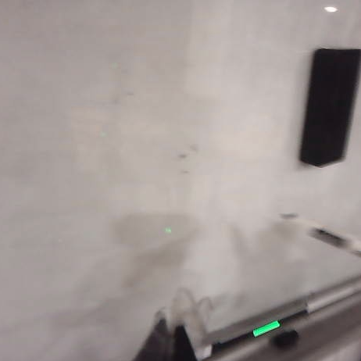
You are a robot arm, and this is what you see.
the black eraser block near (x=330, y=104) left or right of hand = right
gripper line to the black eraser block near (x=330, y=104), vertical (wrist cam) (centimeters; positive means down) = -8.5
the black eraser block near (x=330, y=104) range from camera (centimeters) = 37.2
